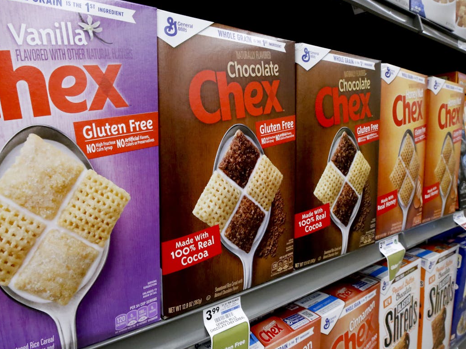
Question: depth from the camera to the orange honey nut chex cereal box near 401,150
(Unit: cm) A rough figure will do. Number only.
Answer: 73

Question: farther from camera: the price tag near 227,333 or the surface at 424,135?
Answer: surface at 424,135

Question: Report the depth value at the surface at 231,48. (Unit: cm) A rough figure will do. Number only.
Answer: 48

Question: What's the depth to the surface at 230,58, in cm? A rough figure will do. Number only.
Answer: 47

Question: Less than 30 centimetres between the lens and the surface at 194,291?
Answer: no

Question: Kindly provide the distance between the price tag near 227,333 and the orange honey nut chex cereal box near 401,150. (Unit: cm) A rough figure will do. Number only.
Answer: 47

